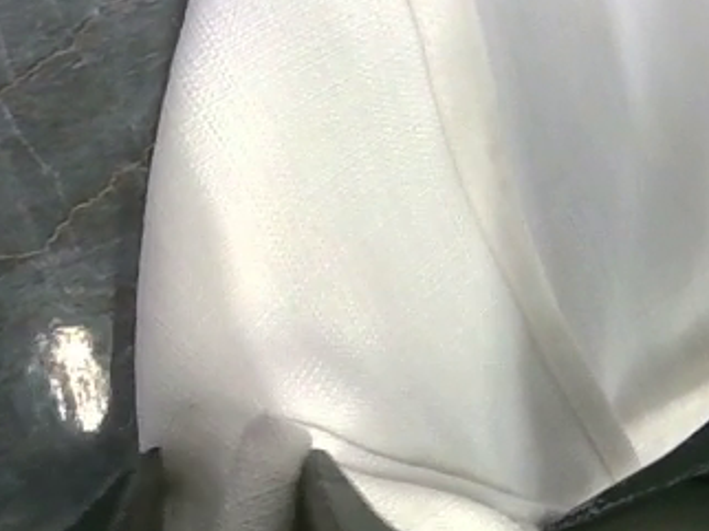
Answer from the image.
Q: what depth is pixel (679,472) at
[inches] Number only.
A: 6.6
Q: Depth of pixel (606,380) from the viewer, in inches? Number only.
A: 8.6
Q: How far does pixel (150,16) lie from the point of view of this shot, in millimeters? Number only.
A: 158
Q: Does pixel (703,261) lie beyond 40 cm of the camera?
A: No
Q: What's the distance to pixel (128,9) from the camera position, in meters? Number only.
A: 0.155
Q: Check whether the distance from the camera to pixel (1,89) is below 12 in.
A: Yes
